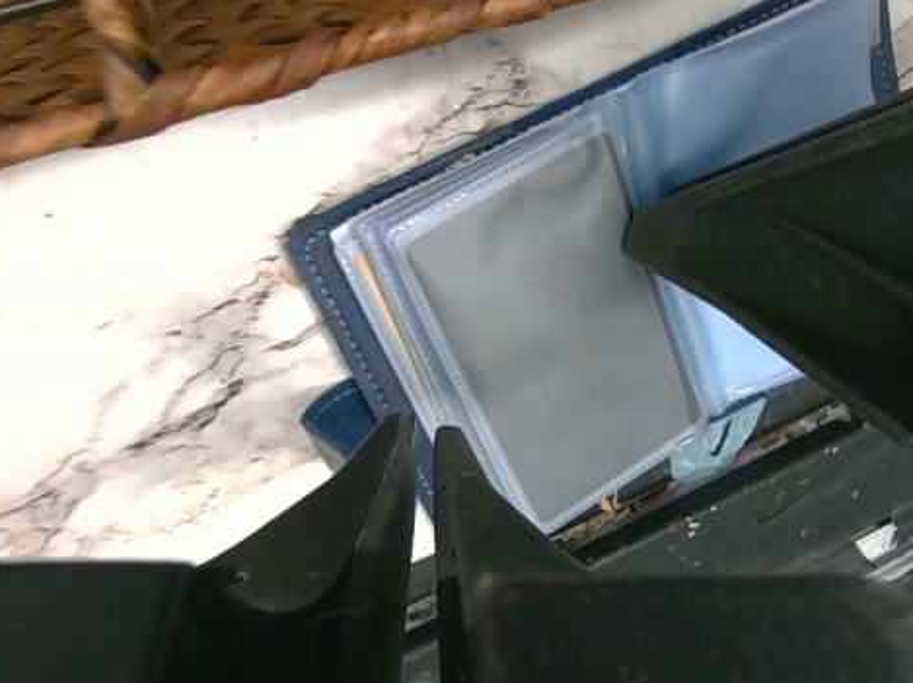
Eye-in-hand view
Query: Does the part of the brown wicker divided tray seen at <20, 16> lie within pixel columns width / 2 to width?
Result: no
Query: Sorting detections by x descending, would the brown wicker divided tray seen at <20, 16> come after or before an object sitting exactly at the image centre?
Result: after
